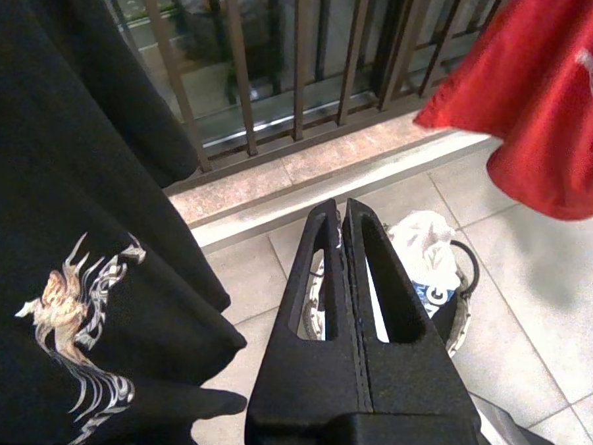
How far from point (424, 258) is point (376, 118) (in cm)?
41.8

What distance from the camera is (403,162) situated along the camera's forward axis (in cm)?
135.7

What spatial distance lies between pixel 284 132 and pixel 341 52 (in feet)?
0.828

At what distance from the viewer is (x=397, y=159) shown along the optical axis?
1.325 metres

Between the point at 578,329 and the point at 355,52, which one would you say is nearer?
the point at 355,52

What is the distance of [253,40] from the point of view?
0.839 meters

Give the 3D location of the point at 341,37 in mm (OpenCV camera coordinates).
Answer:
(102, -411, 948)

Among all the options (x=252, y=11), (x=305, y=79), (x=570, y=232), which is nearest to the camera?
(x=252, y=11)

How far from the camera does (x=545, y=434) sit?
1168mm

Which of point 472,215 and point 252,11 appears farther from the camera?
point 472,215

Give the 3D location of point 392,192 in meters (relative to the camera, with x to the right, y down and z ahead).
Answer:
(0.318, -0.099, 1.400)

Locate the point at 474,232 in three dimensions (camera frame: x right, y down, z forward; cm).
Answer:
(57.2, 3.0, 135.6)

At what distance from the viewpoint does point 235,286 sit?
125.6cm

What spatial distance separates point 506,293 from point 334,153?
691mm

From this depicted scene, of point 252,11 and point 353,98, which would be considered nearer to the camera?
point 252,11

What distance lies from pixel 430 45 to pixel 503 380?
0.956 m

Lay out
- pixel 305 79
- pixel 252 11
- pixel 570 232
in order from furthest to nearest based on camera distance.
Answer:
pixel 570 232
pixel 305 79
pixel 252 11

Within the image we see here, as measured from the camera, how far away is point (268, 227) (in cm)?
129.7

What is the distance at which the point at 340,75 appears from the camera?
41.54 inches

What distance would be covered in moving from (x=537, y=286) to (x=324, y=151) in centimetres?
79.5

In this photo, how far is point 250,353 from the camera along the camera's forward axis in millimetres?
1192

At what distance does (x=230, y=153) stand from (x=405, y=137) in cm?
48.6

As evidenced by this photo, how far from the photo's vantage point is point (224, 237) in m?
1.236
